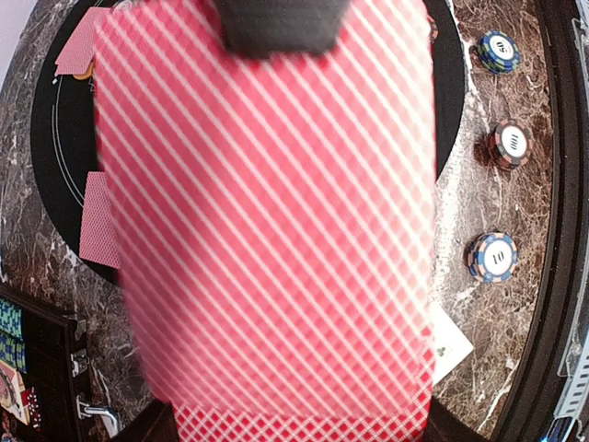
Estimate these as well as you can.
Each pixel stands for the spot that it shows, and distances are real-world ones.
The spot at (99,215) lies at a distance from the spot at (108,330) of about 4.5 in.
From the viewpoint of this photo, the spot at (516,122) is 8.1 in away.
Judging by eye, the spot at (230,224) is 2.2 in from the camera.
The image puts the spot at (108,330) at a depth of 10.7 in.
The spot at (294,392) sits 2.4 in from the camera.
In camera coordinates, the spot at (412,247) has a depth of 2.2 in.
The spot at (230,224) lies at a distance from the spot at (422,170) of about 1.4 in.
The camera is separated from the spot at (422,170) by 2.0 in.
